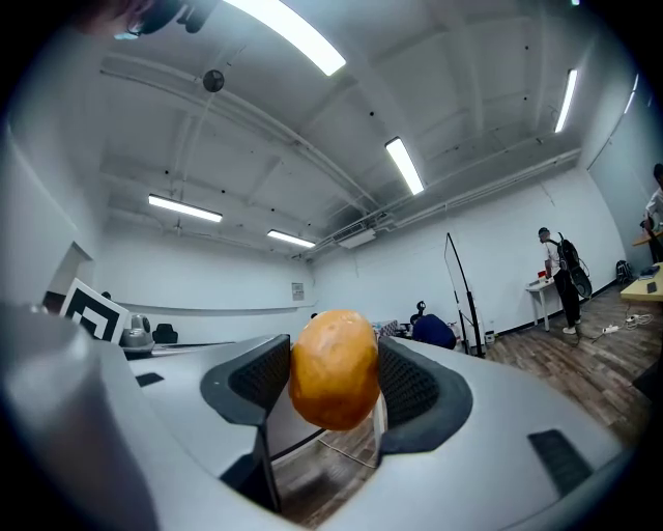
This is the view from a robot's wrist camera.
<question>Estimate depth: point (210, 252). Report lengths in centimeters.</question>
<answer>About 327.7 cm.</answer>
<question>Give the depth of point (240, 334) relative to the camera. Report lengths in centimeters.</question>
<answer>About 326.9 cm.</answer>
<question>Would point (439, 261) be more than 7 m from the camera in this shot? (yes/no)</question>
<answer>No.</answer>
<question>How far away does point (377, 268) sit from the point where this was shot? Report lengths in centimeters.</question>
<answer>About 409.2 cm.</answer>
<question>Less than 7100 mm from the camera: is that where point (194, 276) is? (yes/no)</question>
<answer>Yes.</answer>
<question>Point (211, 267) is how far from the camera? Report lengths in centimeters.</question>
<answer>About 321.2 cm.</answer>
